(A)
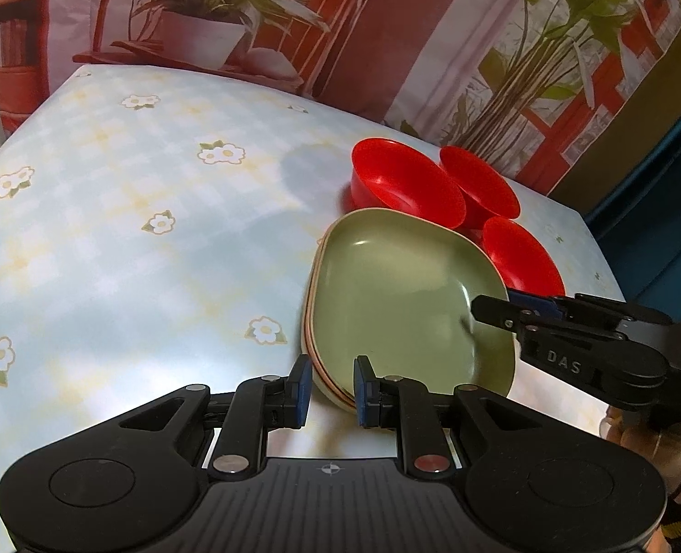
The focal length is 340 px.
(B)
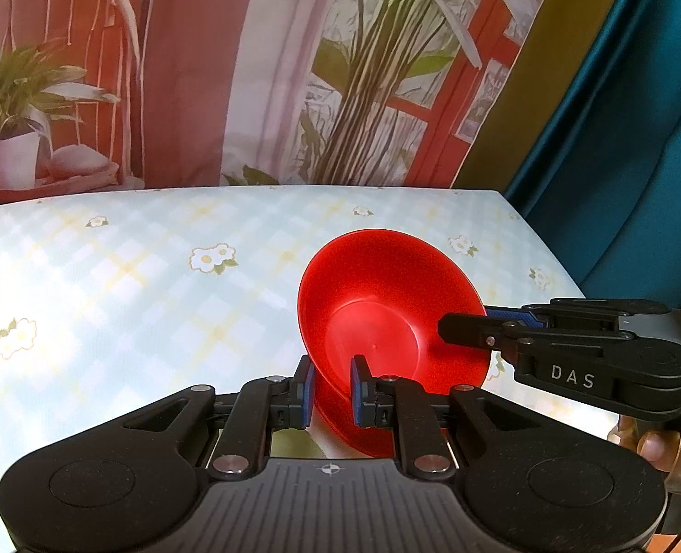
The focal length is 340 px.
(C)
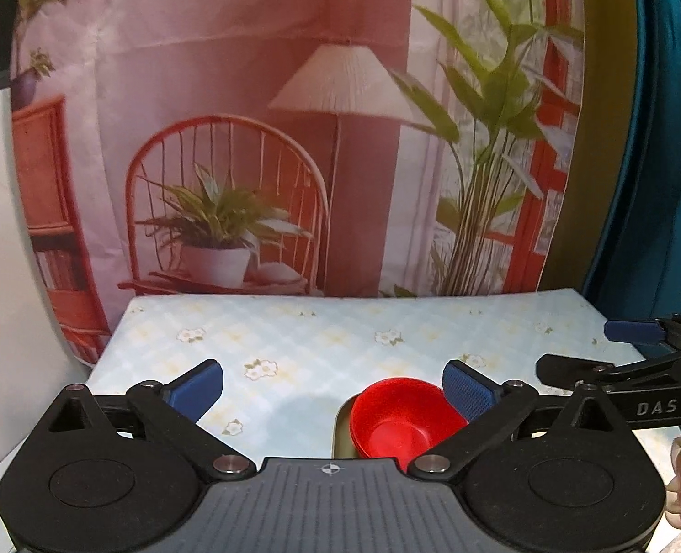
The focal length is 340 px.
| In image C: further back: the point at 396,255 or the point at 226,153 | the point at 396,255 |
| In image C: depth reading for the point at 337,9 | 38.6 cm |
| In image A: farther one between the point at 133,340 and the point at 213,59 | the point at 213,59 |
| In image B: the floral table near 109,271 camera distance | 22.7 cm |
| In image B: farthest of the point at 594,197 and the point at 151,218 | the point at 594,197 |
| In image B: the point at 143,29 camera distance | 21.7 cm |
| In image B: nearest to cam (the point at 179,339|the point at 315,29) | the point at 179,339 |
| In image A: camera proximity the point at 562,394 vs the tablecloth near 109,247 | the tablecloth near 109,247 |
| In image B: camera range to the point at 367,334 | 20.0 cm |
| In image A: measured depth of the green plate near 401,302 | 21.3 cm |
